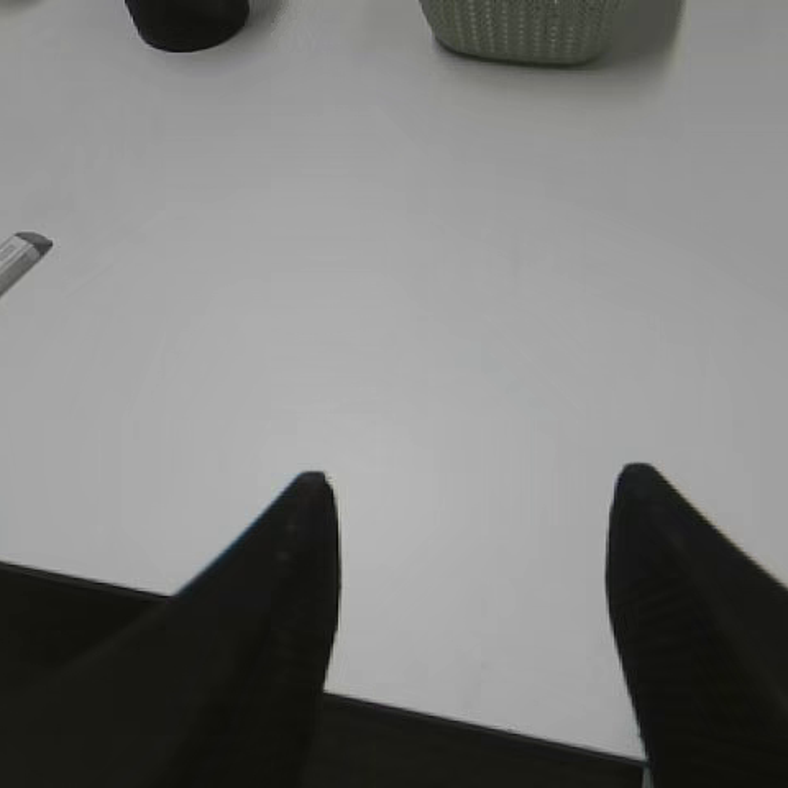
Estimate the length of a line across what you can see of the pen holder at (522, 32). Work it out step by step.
Actual size: about 11.1 cm
Edges: (434, 32), (611, 32)
Size in pixels = 611 - 434 = 177 px
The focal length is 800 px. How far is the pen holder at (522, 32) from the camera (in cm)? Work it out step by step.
Distance = focal length * actual size / size in pixels = 800 * 11.1 / 177 = 50.2 cm
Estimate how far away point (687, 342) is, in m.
0.402
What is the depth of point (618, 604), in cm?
11.5
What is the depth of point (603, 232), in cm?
44.2
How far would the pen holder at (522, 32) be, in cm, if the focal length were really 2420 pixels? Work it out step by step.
Distance = focal length * actual size / size in pixels = 2420 * 11.1 / 177 = 151.8 cm
